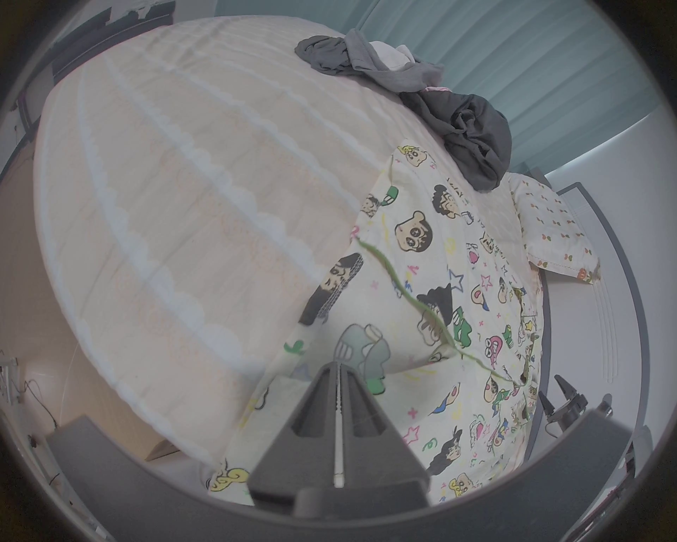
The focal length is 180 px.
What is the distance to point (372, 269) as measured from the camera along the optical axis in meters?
0.147

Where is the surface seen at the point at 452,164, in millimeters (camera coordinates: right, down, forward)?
(258, -240, 333)

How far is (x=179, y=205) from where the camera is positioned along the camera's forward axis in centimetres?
9.8

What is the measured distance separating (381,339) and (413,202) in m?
0.143

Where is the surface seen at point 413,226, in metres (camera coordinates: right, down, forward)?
(0.077, -0.045, 0.177)

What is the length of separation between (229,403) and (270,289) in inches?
3.00

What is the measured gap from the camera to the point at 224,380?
87 mm

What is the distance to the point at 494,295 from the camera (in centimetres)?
23.2

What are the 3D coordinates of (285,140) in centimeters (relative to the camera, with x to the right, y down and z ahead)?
(-5.1, -12.7, 15.1)

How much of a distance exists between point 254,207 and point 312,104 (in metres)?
0.185

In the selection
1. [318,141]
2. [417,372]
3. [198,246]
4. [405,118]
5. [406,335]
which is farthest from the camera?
[405,118]

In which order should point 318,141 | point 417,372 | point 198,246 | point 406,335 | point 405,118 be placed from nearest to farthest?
point 198,246, point 417,372, point 406,335, point 318,141, point 405,118

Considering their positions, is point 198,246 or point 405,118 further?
point 405,118

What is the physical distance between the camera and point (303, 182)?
0.146m

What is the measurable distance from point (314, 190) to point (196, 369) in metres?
0.155

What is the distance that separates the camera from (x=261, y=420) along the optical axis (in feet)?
0.266

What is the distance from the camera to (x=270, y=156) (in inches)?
5.45

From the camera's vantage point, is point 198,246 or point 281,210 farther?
point 281,210

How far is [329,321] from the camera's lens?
12.3 centimetres

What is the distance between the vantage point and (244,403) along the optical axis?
0.087 meters

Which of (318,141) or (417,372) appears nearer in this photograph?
(417,372)

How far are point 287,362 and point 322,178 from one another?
15.1 cm

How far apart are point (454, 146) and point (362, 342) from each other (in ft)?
1.578
